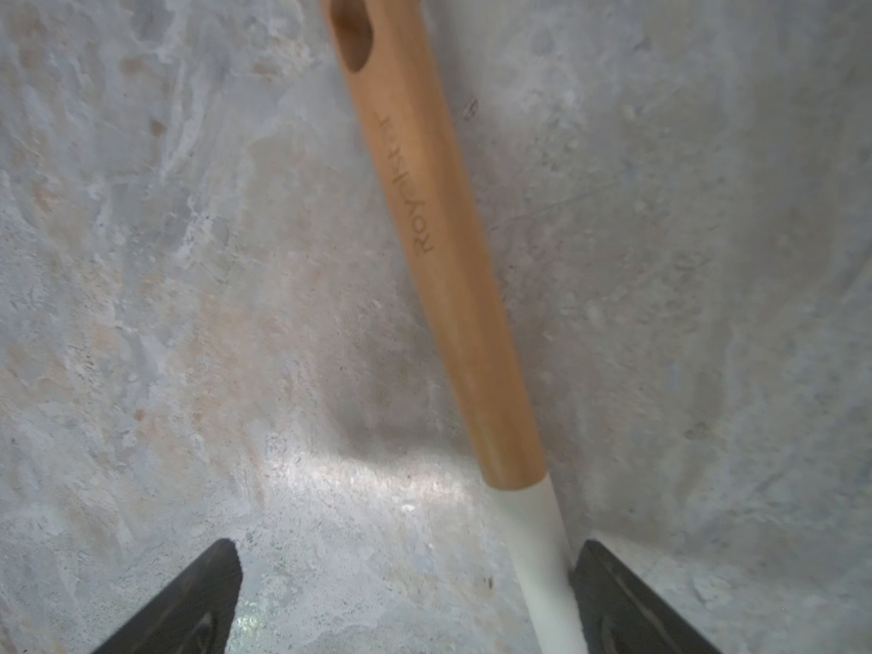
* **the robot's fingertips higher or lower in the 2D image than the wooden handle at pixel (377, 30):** lower
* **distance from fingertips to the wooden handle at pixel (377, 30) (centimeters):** 11
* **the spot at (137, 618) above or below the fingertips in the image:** below
